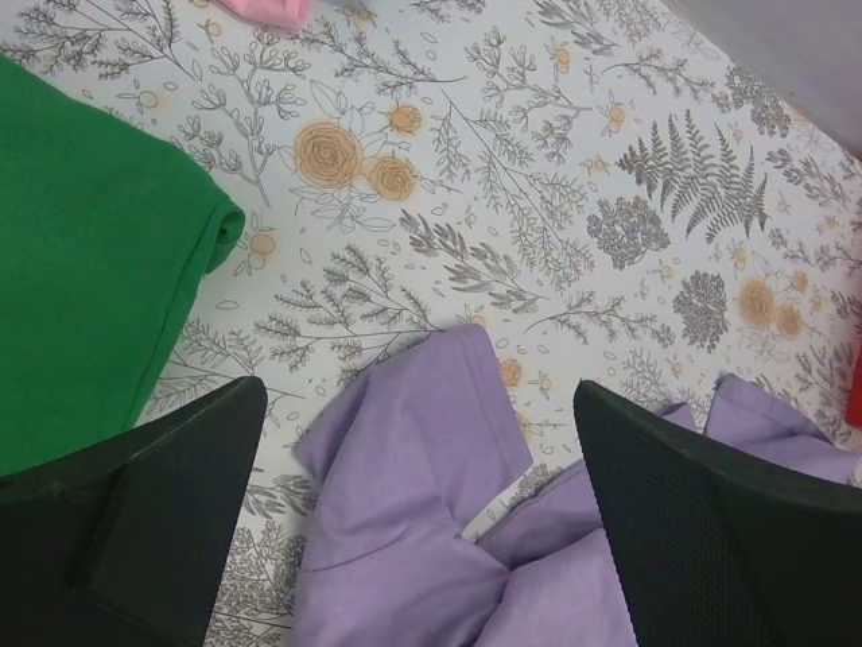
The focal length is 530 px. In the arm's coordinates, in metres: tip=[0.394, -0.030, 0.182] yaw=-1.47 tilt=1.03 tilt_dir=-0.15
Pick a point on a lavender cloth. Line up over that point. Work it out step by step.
Lavender cloth: at (420, 444)
Going straight down, the gripper lands at: (308, 386)
Offset right in the image ≈ 0.062 m
Offset up in the image ≈ -0.032 m
Image right, in the arm's axes = (cos(yaw), sin(yaw)) = (cos(-1.47), sin(-1.47)) = (0.101, -0.995)
Image up, in the arm's axes = (-sin(yaw), cos(yaw)) = (0.995, 0.101)
Move = offset right * image right + offset up * image up = 0.062 * (0.101, -0.995) + (-0.032) * (0.995, 0.101) = (-0.026, -0.065) m
Target = tip + move = (0.394, -0.030) + (-0.026, -0.065) = (0.368, -0.095) m
Distance to move = sqrt((-0.026)^2 + (-0.065)^2) = 0.070 m
Lined up to begin with (within 0.02 m)? 0.070 >= 0.02, so no
